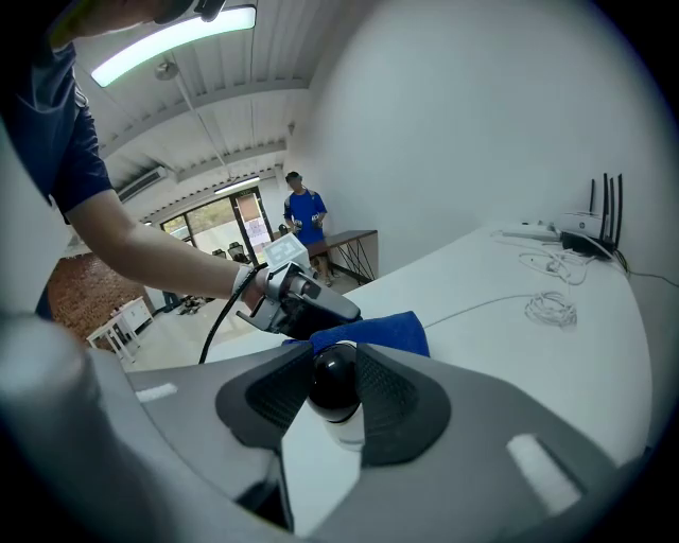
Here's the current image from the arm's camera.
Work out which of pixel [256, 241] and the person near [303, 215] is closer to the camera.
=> person near [303, 215]
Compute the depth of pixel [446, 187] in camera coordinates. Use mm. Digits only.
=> 748
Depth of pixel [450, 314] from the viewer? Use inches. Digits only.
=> 9.7
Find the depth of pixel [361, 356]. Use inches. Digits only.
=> 4.0
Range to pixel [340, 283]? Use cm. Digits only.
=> 230.6
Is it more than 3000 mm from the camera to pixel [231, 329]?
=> No.
